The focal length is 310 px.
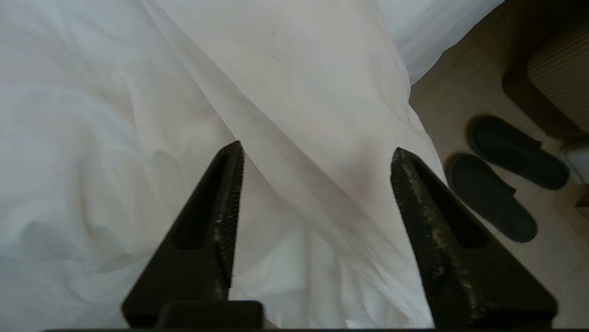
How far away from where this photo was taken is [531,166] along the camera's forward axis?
77.8 cm

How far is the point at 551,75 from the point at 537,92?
0.07 metres

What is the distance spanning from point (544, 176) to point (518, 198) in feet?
0.27

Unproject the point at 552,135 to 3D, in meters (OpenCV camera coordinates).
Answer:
(0.688, -0.081, 0.808)

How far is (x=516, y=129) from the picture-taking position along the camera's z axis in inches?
30.99

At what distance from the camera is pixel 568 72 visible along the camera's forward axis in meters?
0.65

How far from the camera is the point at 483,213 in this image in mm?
768

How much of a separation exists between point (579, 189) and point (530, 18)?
0.48 metres

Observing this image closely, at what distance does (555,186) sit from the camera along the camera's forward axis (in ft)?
2.60

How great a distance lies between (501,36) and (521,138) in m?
0.29

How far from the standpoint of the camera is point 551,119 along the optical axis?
30.48 inches

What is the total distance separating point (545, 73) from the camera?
69.5cm

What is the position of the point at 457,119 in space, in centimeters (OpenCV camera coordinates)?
(43.7, -12.5, 82.0)

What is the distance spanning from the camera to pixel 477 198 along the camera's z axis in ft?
2.55

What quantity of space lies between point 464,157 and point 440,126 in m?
0.10

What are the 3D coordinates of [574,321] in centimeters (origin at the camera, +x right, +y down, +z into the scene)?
(72.2, 40.1, 77.9)

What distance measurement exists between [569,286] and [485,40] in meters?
0.69

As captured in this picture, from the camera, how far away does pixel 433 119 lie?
0.82 meters
